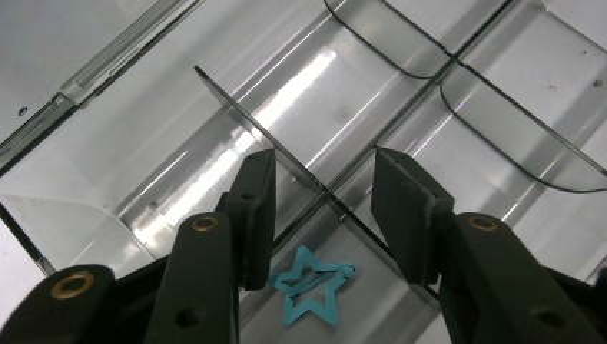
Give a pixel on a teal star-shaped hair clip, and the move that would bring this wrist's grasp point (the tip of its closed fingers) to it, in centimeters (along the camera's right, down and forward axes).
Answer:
(308, 285), offset (-0.8, 3.7, -0.5)

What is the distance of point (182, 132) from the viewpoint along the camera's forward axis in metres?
0.124

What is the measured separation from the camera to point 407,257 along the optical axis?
0.243 ft

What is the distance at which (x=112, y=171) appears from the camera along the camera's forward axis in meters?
0.123

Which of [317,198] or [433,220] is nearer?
[433,220]

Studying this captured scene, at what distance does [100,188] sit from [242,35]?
0.278ft

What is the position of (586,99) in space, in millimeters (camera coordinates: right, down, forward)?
(109, -28, 119)

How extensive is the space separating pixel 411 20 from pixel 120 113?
127mm

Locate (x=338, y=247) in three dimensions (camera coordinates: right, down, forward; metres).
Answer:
(0.013, 0.027, 0.112)

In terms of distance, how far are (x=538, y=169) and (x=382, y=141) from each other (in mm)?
59

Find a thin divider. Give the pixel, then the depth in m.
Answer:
(236, 108), 0.119 m

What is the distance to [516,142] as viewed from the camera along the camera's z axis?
0.117 metres

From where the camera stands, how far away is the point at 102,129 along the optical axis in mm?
127

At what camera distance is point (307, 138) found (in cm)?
12.1

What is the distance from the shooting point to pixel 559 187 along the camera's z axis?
114 millimetres

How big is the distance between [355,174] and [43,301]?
0.093 m

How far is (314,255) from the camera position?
0.367 ft

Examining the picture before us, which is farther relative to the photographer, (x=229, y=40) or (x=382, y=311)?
(x=229, y=40)

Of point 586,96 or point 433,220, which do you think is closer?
point 433,220
